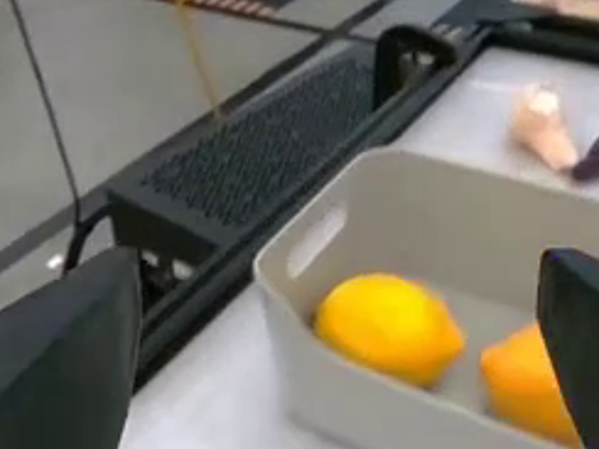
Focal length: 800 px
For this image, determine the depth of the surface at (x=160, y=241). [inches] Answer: 41in
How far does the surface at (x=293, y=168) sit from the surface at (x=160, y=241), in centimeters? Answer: 21cm
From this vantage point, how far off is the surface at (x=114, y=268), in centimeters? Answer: 10cm
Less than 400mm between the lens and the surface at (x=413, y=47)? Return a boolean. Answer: False
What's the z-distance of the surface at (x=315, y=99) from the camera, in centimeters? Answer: 127cm
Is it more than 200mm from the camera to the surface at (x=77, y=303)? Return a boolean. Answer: False
